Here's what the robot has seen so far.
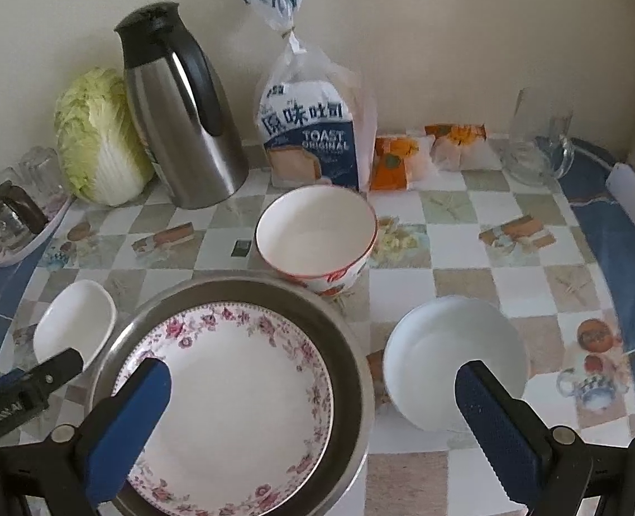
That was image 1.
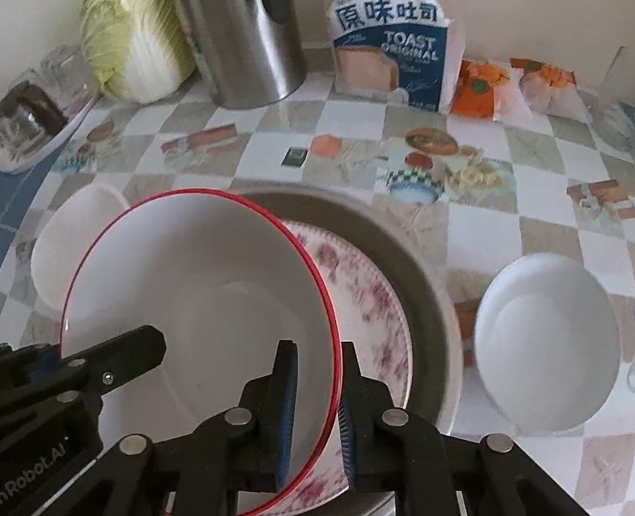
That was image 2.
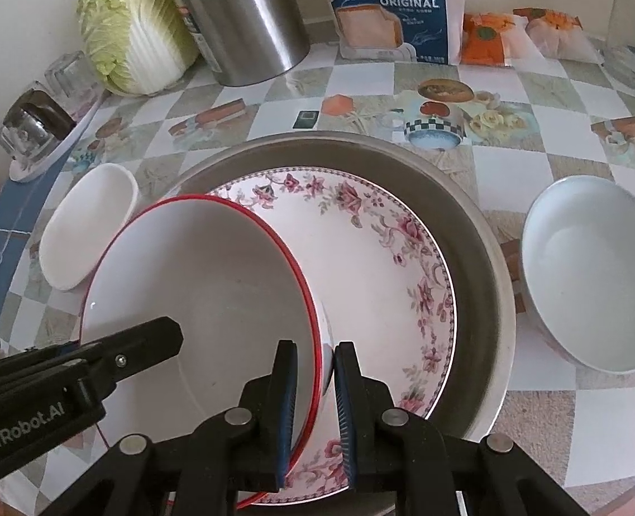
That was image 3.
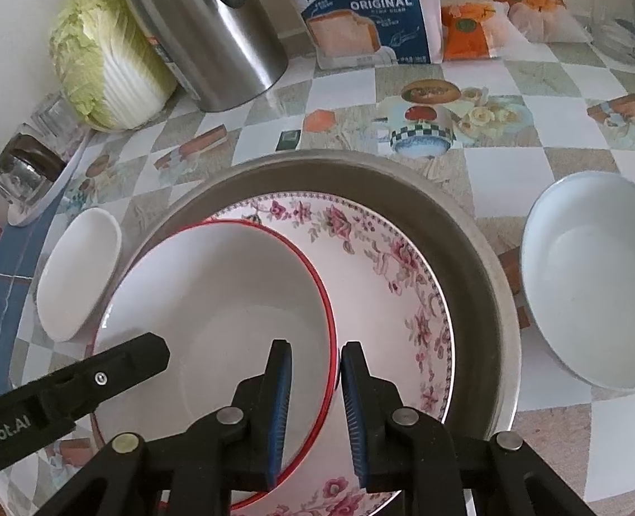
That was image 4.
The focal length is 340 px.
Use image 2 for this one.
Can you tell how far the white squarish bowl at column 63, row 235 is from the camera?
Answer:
26.0cm.
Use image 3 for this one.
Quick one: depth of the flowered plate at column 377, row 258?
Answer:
18.6cm.
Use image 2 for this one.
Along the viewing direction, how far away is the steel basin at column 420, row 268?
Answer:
19.8cm.
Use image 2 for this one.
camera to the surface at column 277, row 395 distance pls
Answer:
8.8cm.
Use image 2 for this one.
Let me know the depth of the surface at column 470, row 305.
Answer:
23.9cm.
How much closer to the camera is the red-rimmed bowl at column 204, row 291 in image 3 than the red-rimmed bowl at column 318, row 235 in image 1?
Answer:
21.1cm.
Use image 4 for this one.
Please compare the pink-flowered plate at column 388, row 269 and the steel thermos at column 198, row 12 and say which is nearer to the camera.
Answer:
The pink-flowered plate.
